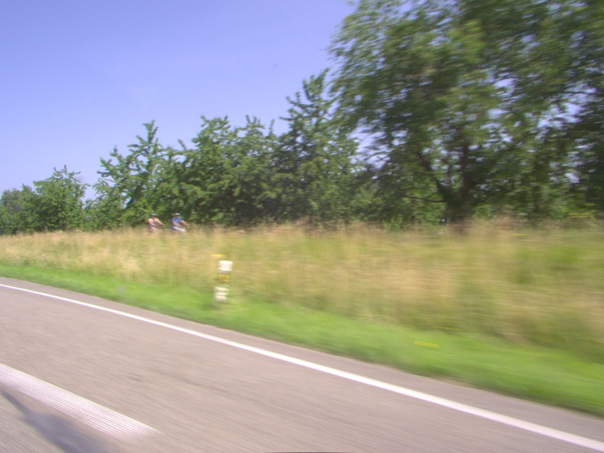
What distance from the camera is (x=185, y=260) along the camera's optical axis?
37.8 ft

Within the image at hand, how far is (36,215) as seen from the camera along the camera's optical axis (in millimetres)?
38036

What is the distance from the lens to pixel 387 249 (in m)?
8.14

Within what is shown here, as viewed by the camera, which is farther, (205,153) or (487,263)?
(205,153)

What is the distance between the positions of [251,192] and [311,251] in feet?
47.7

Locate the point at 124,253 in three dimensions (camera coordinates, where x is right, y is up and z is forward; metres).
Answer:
(-6.95, -1.02, 14.60)

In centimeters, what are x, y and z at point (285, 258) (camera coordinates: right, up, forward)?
(-38, -70, 863)

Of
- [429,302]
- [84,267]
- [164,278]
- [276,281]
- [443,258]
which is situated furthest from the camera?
[84,267]

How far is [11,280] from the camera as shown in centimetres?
1270

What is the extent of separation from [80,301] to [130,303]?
4.94 ft

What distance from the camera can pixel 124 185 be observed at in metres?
28.4

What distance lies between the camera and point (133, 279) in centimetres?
1240

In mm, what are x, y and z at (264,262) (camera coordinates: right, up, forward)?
(-875, -818, 8639)

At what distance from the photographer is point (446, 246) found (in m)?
7.78

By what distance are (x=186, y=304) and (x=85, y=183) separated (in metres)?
42.6

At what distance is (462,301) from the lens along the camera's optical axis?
20.2ft

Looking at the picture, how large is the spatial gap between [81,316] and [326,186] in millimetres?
18573

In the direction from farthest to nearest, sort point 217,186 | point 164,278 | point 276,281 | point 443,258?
point 217,186, point 164,278, point 276,281, point 443,258

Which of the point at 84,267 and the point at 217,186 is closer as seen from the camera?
the point at 84,267

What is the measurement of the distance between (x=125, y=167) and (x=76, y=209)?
54.8ft

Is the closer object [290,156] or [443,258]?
[443,258]

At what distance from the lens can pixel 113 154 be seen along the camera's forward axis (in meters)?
26.3

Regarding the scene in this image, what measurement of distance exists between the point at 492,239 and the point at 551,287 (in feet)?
5.29
